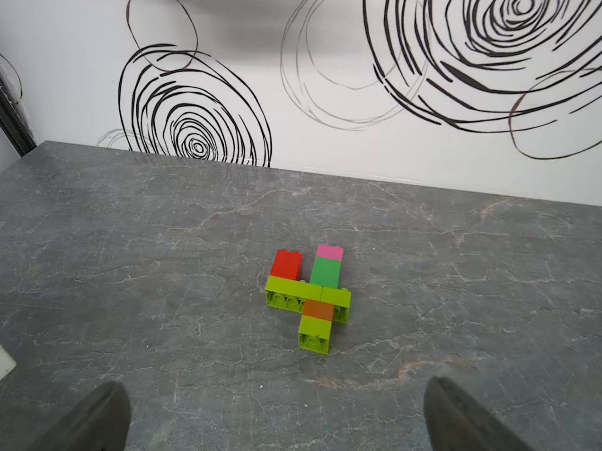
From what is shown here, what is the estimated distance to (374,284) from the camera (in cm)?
40.5

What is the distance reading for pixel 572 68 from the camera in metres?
0.396

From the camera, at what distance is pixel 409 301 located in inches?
15.29

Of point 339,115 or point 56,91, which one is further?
point 56,91

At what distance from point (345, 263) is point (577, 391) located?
24.7 centimetres

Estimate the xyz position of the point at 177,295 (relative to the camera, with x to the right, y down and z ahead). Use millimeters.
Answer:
(-158, 83, 394)

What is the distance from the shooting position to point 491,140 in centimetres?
46.9

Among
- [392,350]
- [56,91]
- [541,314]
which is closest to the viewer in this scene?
[392,350]

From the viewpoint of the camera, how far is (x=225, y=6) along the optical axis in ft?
1.428

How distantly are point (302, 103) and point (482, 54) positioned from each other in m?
0.241

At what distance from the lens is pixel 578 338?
36.0cm

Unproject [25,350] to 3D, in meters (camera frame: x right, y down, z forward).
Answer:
(-0.318, 0.134, 0.345)

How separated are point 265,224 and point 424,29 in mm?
317

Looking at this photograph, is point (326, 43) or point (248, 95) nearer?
point (326, 43)

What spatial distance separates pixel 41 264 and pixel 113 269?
114 mm

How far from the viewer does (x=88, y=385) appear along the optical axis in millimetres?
321

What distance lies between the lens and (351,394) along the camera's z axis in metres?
0.320

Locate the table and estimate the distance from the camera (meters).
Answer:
(77, 250), 0.446 meters
